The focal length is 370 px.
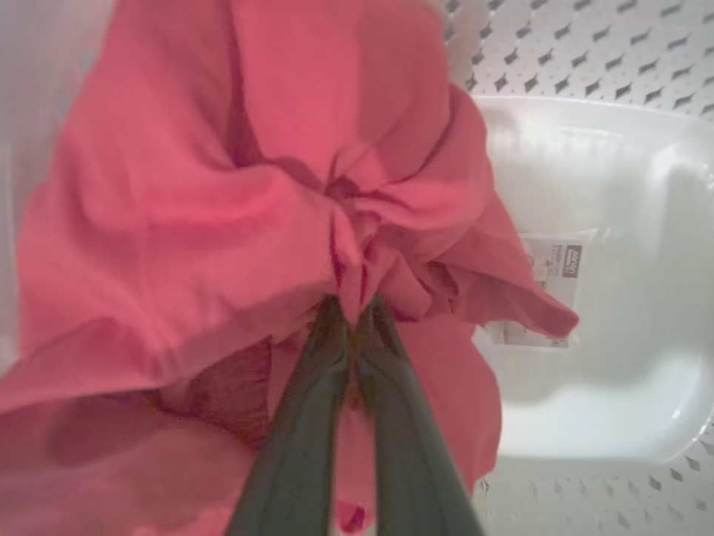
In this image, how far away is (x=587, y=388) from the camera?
20.3cm

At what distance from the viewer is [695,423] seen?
203 mm

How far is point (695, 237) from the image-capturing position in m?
0.18

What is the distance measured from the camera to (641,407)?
202 millimetres

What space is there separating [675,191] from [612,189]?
3.2 cm

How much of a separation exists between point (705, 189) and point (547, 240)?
0.271 ft

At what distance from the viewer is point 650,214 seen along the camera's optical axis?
181mm

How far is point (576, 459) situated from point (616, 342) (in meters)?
0.07

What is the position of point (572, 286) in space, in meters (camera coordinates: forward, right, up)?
(0.195, 0.116, -0.010)

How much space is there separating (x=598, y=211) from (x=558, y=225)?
0.067 ft

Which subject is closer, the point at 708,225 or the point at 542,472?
the point at 708,225

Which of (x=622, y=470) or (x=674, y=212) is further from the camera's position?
(x=622, y=470)

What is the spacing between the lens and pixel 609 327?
0.639 feet

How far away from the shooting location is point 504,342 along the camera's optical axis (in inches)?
8.11

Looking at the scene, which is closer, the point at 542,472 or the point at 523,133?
the point at 523,133

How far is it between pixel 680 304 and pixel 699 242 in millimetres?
34

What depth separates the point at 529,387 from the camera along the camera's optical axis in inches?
8.17

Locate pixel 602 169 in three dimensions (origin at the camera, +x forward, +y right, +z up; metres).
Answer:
(0.180, 0.124, 0.050)

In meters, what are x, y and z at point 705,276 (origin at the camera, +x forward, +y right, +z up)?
(0.185, 0.185, -0.005)

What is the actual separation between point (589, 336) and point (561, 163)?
95 mm

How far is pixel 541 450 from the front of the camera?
211 millimetres
